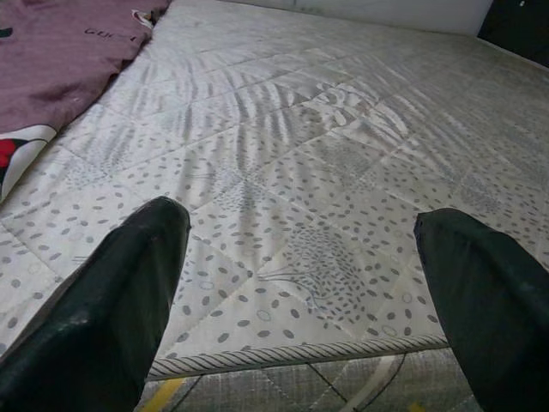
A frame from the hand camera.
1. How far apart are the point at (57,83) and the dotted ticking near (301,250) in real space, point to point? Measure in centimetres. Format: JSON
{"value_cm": 38.6}
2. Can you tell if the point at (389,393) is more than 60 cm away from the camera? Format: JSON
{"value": false}
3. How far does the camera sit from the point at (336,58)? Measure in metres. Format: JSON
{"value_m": 0.866}
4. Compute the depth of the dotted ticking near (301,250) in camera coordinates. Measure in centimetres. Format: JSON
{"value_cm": 32.1}
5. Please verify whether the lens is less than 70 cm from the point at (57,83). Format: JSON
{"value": true}
